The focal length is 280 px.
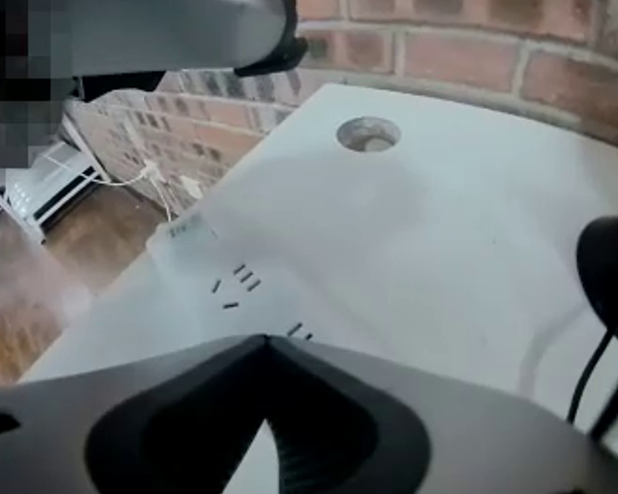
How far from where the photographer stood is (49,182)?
1.295 meters

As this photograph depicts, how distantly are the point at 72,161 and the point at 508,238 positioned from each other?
2128 millimetres

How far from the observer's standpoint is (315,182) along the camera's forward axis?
214 millimetres

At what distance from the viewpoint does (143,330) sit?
15.4 centimetres

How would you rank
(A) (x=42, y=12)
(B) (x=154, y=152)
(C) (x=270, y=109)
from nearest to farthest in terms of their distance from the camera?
(A) (x=42, y=12) → (C) (x=270, y=109) → (B) (x=154, y=152)

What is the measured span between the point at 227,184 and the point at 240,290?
0.397ft

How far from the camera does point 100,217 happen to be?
1289 mm

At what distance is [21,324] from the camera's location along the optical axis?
0.934 meters

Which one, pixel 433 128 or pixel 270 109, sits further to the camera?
pixel 270 109

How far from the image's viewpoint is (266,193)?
21.3 cm

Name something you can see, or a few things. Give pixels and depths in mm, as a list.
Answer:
- white power strip (218, 261): 146 mm

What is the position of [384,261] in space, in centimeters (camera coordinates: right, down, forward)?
(4.5, 0.9, 16.8)

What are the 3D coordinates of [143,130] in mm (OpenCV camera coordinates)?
(-494, -339, 704)

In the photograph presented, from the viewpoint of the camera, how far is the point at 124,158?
1020 mm

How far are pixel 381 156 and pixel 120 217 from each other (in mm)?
1458

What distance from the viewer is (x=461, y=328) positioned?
0.140 meters

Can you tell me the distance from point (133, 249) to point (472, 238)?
4.266ft

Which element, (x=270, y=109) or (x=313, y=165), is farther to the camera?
(x=270, y=109)
